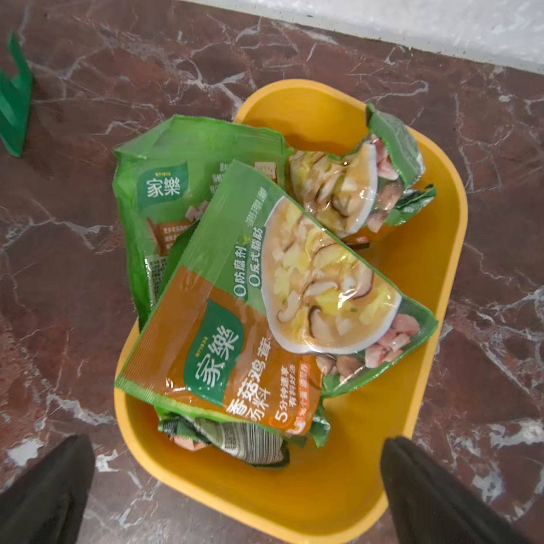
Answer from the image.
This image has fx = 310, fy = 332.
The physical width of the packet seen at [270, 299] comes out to 5.2 inches.
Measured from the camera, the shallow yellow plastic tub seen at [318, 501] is 7.0 inches away.
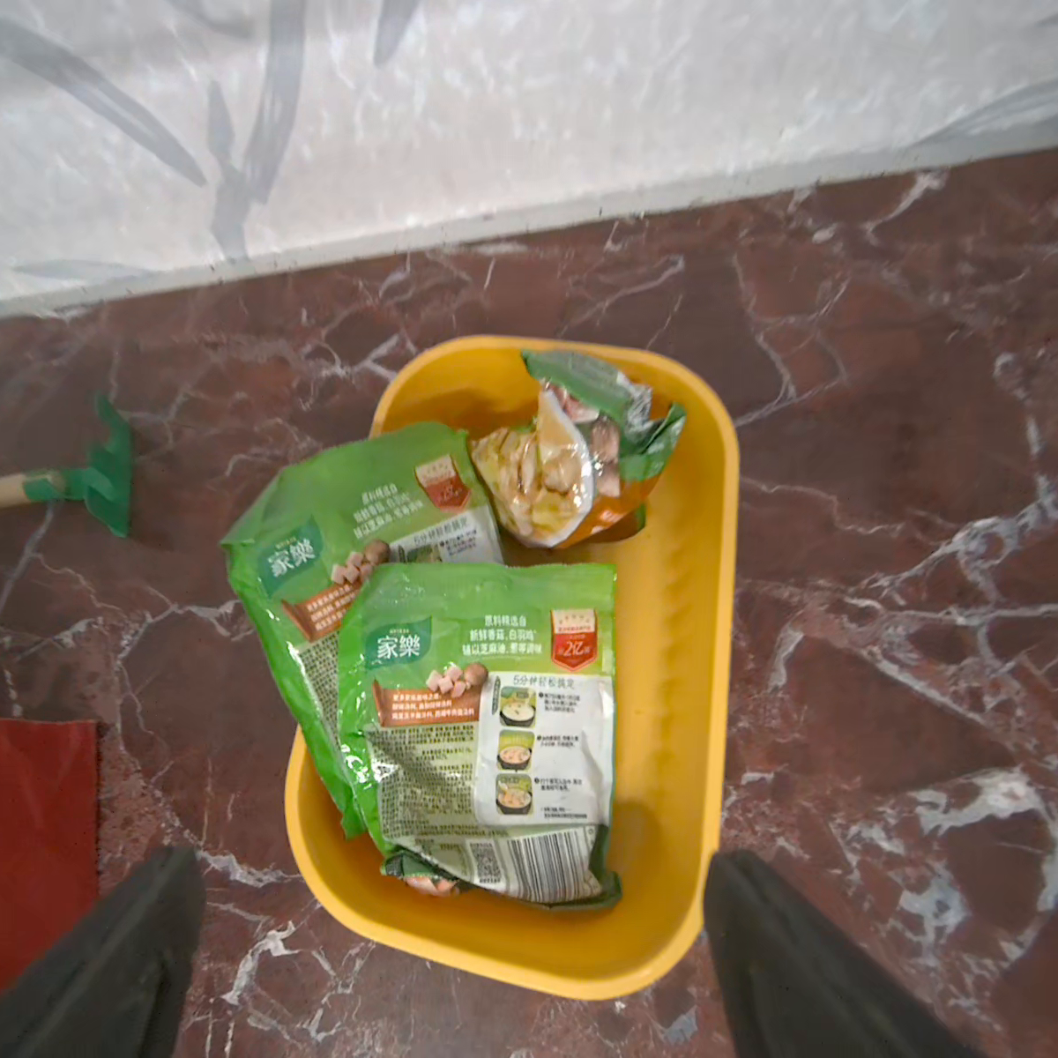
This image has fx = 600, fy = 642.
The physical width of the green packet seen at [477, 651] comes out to 4.9 inches.
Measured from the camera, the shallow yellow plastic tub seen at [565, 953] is 8.7 inches away.
